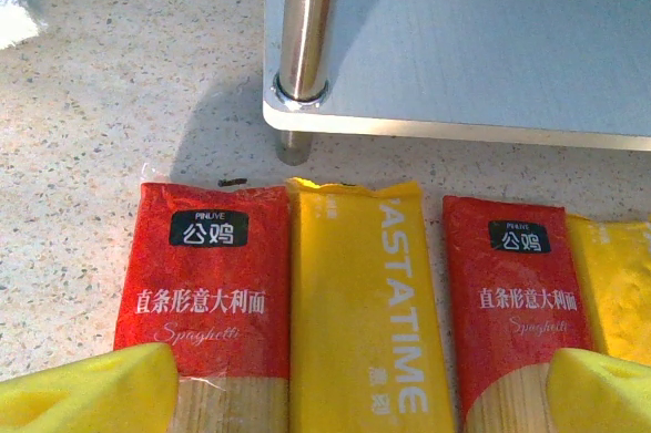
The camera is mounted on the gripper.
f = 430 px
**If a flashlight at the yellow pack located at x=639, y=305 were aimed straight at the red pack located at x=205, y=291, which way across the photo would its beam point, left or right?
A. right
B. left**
B. left

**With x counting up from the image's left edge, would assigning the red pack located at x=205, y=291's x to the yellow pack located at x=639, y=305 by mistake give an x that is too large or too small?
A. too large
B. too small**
B. too small

